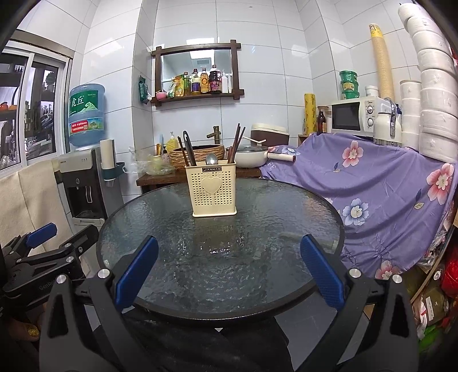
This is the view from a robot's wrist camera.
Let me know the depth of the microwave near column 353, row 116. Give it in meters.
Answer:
roughly 0.855 m
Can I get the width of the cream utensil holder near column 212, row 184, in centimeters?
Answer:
roughly 13.3 cm
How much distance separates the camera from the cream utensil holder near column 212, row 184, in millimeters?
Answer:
roughly 498 mm
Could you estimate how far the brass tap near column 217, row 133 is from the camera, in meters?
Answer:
roughly 1.364 m
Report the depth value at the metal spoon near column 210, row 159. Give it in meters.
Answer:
roughly 0.539 m
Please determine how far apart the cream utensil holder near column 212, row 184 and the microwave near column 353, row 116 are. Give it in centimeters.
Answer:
roughly 101.9 cm
